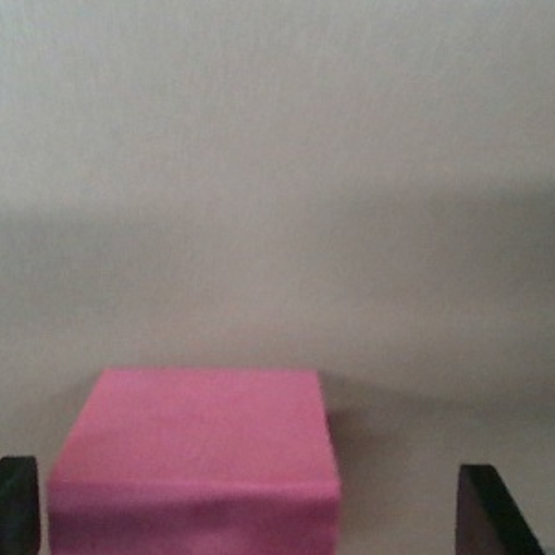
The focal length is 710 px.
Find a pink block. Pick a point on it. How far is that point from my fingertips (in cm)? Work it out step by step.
Where the fingertips would meet: pixel (249, 499), depth ≈ 16.4 cm
Pink block: pixel (193, 519), depth ≈ 13.9 cm
Ahead = object depth - fingertip depth = 13.9 - 16.4 = -2.5 cm
Right of the fingertips ≈ -0.9 cm
Down from the fingertips ≈ -0.6 cm
Straight-line distance = √(ahead² + right² + down²) = √((-2.5)² + (-0.9)² + (-0.6)²) = 2.7 cm
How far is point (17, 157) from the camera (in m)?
0.18
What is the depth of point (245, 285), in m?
0.19
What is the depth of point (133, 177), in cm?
18.6
